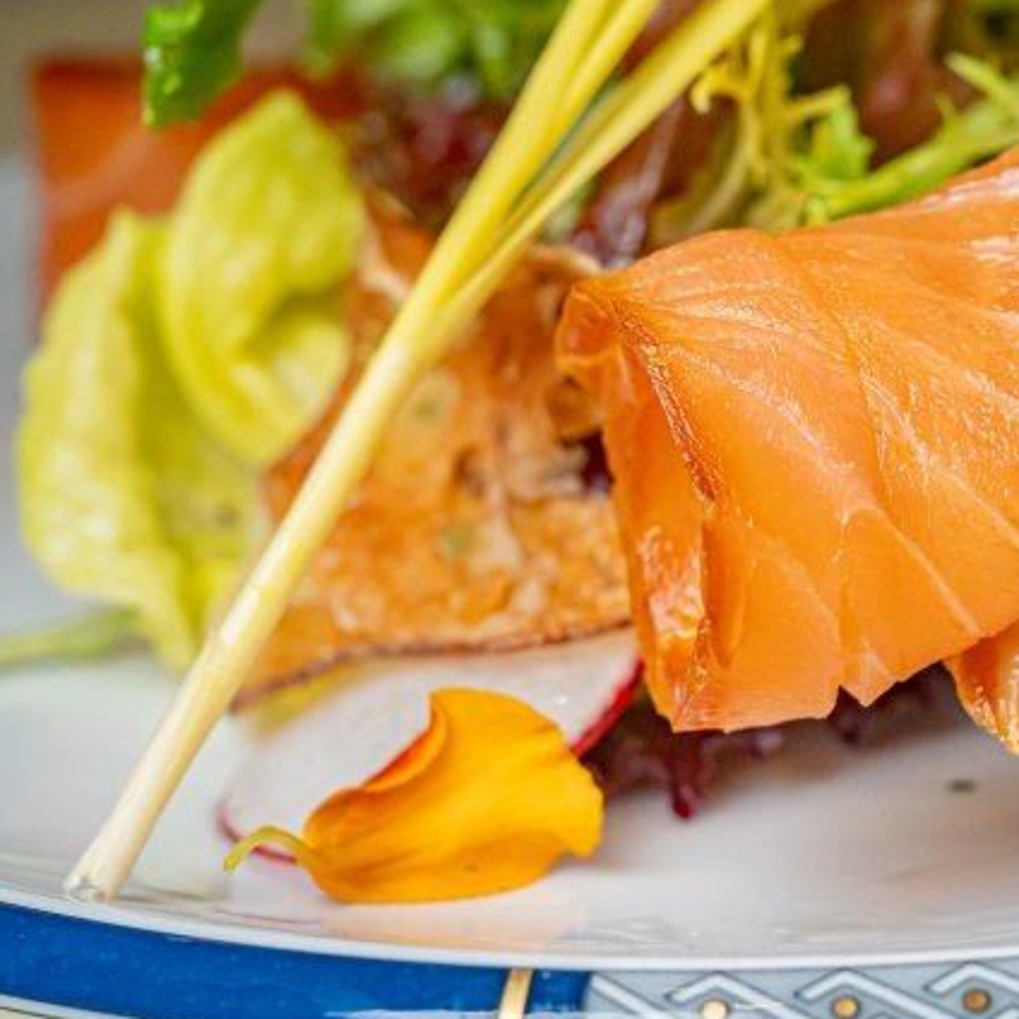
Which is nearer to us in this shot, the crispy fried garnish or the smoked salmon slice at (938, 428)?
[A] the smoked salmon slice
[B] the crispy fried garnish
[A] the smoked salmon slice
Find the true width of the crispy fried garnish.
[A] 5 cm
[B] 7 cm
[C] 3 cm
[C] 3 cm
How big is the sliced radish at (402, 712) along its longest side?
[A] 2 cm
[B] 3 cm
[B] 3 cm
